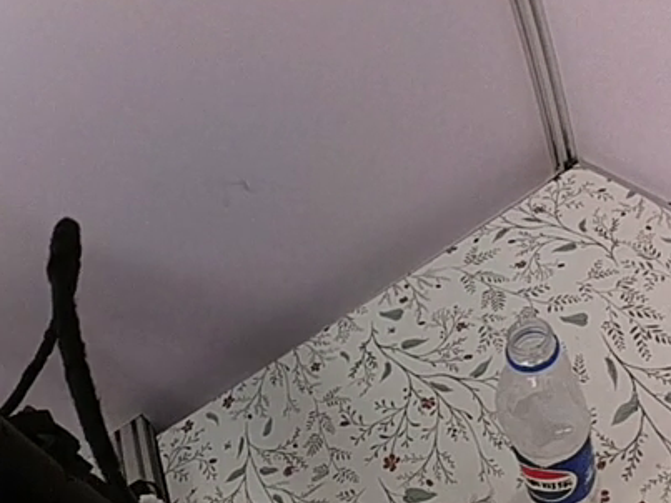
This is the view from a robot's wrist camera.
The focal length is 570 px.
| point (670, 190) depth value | 0.642 m |
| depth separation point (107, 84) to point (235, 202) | 0.116 m |
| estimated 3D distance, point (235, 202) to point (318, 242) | 0.127 m |
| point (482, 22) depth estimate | 0.692 m |
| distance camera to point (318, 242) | 0.738 m |
